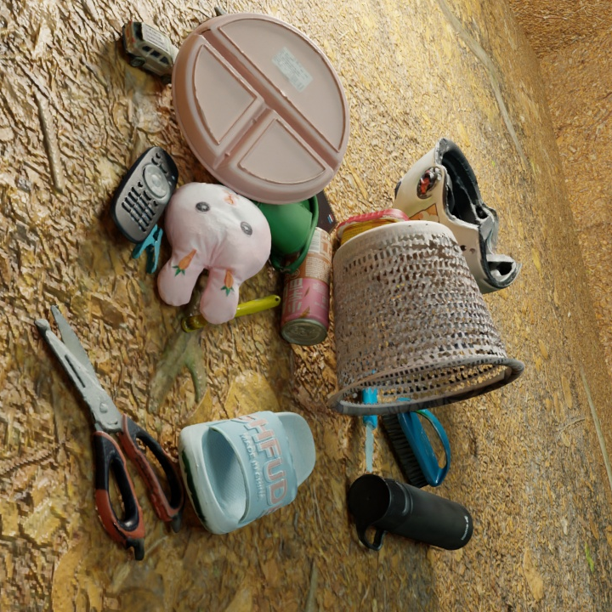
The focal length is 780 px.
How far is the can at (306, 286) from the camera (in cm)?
96.2
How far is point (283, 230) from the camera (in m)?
0.894
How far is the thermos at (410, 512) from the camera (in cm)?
102.4
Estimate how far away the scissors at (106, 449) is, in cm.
64.2
